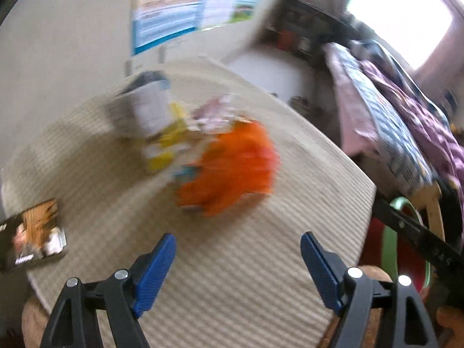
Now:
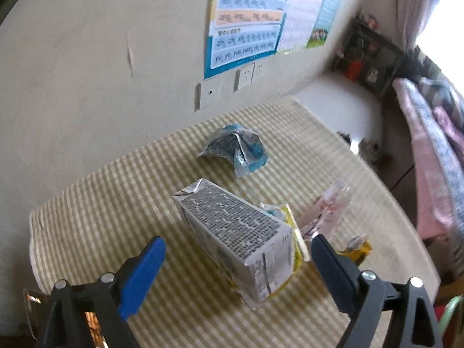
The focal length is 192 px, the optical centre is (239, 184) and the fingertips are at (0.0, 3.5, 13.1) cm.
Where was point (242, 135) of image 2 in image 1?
[147, 73]
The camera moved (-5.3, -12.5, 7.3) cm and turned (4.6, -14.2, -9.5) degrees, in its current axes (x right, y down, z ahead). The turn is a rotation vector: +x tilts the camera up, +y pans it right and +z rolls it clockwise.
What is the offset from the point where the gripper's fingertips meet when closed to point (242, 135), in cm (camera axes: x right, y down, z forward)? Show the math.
Same point in image 1: (147, 73)
Lens distortion: too large to triangulate
Estimated depth ≈ 22.9 cm
Right of the camera ≈ 0.3 cm
Down from the camera ≈ -6.0 cm
From the fingertips = (right, down, depth) - fingertips = (0.3, -6.0, 22.9) - (0.0, 3.5, 13.1) = (0.3, -9.5, 9.8) cm
Would closing now pinch that exact spot? no
